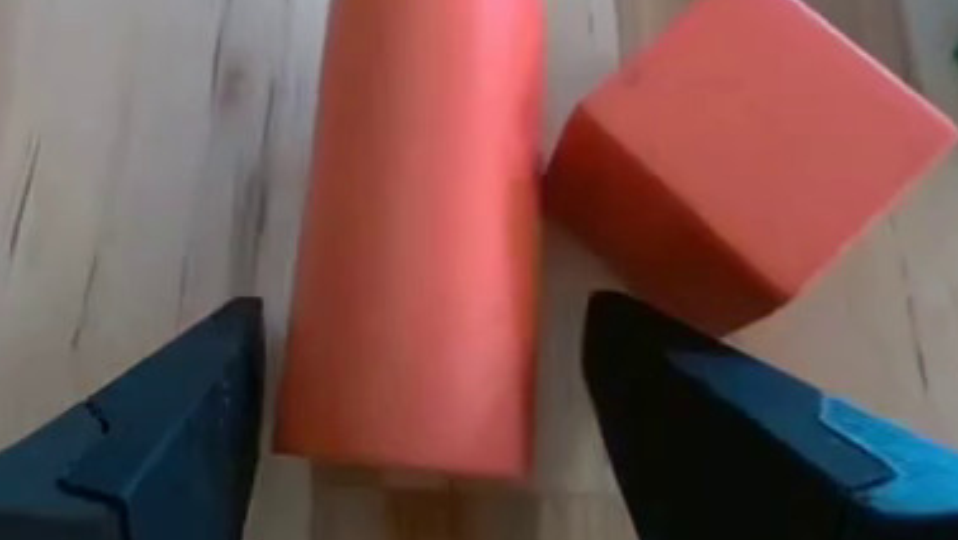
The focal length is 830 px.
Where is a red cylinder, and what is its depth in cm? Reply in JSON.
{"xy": [409, 366], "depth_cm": 8.5}
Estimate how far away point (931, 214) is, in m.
0.114
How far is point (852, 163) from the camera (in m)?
0.088
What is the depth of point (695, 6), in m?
0.096
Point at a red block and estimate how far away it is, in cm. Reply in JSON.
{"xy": [746, 145], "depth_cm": 9.0}
